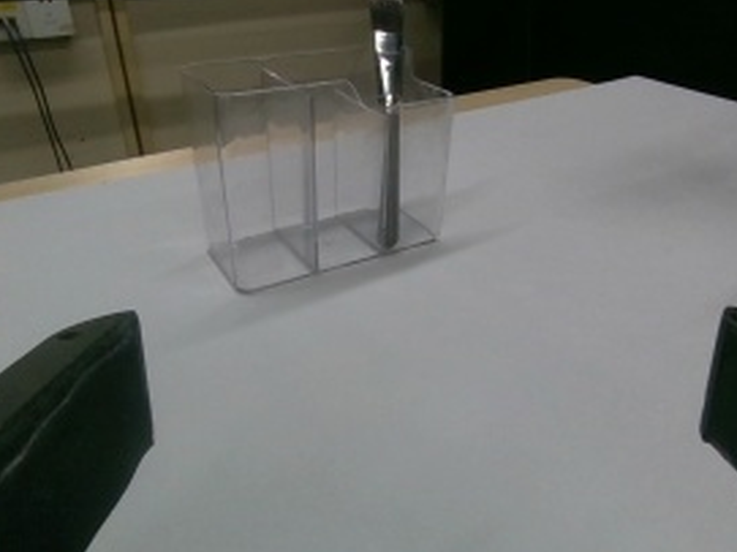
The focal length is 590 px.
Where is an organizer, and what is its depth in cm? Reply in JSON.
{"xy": [289, 118], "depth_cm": 26.3}
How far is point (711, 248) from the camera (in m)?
0.349
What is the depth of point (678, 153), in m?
0.483
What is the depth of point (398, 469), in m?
0.211
